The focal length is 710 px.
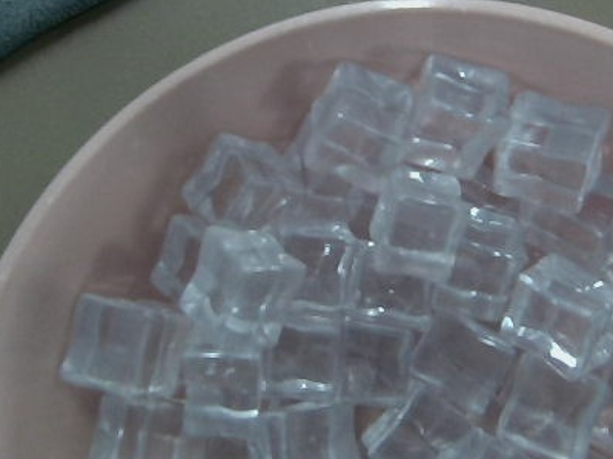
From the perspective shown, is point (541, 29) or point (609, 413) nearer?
point (541, 29)

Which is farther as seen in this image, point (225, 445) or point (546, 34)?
point (225, 445)

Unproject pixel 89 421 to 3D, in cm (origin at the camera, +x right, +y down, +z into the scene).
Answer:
(-5.5, 4.9, 18.7)

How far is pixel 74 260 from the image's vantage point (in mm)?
173

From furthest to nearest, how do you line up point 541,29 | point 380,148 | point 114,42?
point 114,42
point 380,148
point 541,29

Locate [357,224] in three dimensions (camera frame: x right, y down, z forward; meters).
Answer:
(0.013, -0.001, 0.185)

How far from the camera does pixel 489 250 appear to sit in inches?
7.36

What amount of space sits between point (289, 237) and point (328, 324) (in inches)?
0.98

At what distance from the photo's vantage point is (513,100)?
0.577ft

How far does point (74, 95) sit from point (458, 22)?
17.0cm

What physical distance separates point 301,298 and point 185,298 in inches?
1.18

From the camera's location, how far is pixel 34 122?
276mm

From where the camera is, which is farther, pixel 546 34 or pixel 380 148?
pixel 380 148

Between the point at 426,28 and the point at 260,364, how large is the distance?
0.094 m

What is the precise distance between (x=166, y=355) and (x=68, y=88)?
0.140 meters

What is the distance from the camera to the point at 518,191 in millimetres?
184

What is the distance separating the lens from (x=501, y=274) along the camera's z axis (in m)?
0.187

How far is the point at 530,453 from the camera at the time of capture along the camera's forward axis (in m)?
0.185

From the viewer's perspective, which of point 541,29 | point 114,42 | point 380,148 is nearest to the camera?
point 541,29

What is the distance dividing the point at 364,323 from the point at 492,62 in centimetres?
7.4

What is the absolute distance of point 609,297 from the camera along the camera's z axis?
183 mm

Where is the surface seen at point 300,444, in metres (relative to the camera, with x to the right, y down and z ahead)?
(-0.002, 0.055, 0.187)

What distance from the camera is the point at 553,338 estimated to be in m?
0.185
